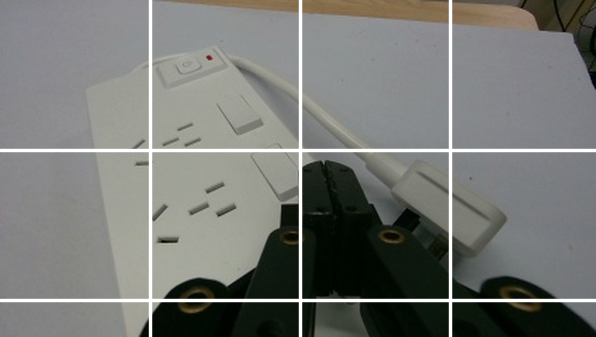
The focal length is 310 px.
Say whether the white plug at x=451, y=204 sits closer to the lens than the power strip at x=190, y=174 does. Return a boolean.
True
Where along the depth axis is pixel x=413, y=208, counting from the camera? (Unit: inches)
4.2 inches
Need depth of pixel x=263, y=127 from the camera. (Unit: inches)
5.7 inches
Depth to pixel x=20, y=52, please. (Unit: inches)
10.5 inches
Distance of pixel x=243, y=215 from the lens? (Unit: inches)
4.5 inches
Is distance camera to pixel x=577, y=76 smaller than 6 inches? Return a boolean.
False
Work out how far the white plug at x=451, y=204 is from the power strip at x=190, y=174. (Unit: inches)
4.0 inches
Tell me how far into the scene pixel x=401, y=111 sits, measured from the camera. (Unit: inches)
7.2 inches
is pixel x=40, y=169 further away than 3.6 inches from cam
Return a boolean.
True
